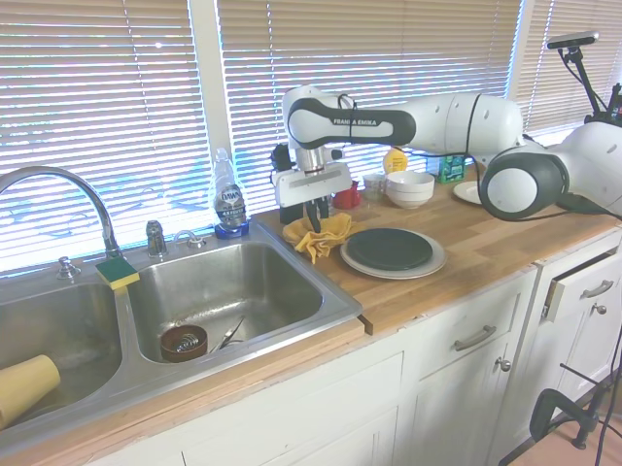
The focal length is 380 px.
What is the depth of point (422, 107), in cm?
67.0
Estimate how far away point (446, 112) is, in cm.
65.5
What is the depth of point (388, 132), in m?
0.681
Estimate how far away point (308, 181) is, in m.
0.911
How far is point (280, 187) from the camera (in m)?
0.881
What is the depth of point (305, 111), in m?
0.731
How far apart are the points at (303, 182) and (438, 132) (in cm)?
34.2
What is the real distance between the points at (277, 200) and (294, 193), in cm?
4.4
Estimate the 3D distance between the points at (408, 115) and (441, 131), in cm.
6.4
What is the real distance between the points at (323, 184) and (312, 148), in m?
0.174
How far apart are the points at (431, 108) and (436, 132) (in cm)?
4.2
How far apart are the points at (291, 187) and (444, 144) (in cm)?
35.8
